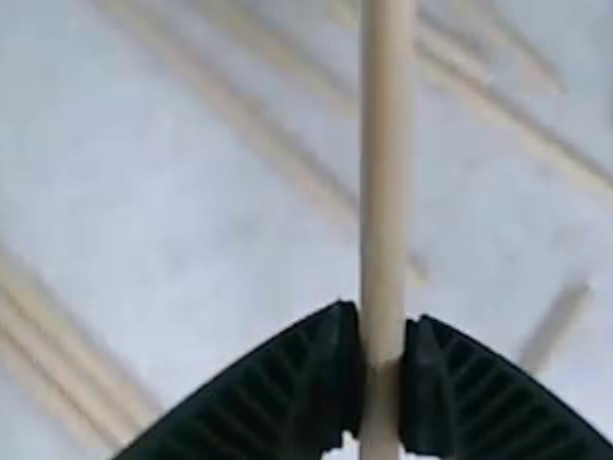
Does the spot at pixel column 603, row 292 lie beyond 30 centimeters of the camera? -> No
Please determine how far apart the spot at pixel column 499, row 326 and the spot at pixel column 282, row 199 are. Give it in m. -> 0.064 meters
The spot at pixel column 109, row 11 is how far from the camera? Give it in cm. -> 21.5 centimeters
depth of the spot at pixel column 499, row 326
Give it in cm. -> 22.9 centimeters
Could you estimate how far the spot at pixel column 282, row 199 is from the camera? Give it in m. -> 0.222 meters
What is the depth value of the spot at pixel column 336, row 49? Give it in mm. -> 218 millimeters
